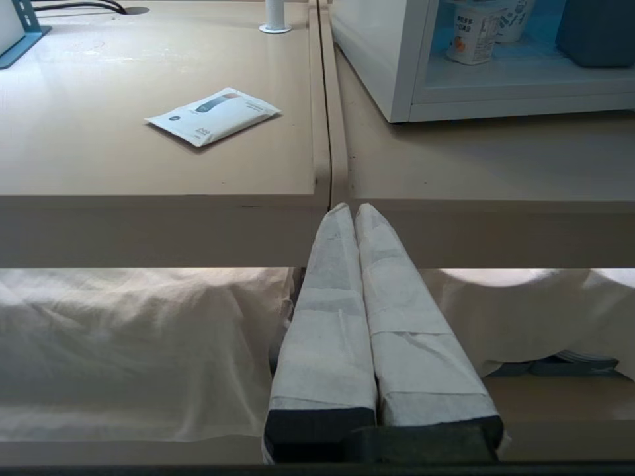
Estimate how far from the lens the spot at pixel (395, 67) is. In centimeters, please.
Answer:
44 cm
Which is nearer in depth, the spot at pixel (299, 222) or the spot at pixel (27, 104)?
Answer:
the spot at pixel (299, 222)
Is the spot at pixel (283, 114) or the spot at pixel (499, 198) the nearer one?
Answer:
the spot at pixel (499, 198)
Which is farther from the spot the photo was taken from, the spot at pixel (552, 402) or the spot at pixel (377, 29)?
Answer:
the spot at pixel (552, 402)
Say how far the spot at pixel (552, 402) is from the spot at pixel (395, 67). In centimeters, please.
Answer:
67 cm
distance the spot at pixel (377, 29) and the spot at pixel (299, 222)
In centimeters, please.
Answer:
24 cm
